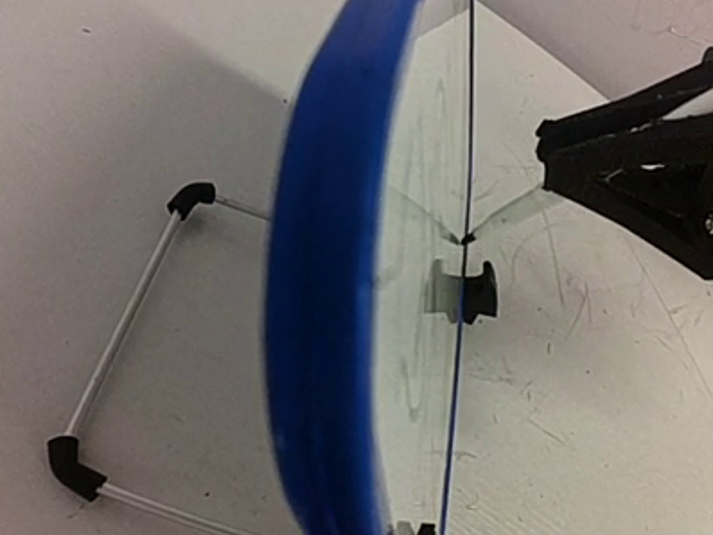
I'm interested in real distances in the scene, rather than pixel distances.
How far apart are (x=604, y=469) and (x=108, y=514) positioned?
247 millimetres

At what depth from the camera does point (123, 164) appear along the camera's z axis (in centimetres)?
29.4

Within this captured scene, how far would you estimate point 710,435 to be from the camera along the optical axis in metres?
0.356

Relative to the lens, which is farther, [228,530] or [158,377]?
[158,377]

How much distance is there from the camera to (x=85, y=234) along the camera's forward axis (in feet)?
0.853

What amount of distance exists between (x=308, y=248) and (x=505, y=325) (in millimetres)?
309

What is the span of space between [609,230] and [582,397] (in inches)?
7.16

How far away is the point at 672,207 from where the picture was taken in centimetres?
20.4

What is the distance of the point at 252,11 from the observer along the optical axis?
1.443 feet

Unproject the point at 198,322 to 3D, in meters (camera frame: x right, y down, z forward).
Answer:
(-0.069, 0.024, 0.259)

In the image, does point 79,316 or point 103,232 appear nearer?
point 79,316

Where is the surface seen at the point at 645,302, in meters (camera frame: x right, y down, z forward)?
(0.213, 0.027, 0.417)

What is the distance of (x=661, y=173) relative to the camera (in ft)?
0.675

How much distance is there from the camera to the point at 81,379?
0.720ft

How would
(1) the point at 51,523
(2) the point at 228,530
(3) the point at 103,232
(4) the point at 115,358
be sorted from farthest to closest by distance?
(3) the point at 103,232
(4) the point at 115,358
(2) the point at 228,530
(1) the point at 51,523

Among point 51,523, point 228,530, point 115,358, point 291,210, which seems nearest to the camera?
point 291,210

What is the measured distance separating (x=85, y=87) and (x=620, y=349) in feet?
1.200

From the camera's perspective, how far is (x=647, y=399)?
1.147 feet

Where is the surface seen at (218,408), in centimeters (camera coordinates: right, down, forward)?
(-5.6, 5.6, 23.8)

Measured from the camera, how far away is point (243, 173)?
328 millimetres

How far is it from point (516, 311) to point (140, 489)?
0.232 meters

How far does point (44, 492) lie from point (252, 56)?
1.023ft

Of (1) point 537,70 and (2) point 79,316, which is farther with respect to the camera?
(1) point 537,70
